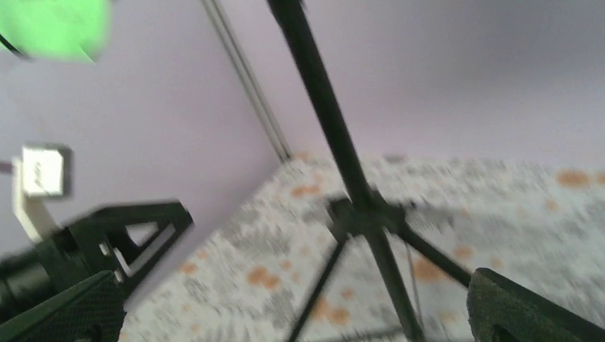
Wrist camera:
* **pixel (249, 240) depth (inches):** 28.0
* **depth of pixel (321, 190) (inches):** 30.0
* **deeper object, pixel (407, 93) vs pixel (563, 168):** pixel (407, 93)
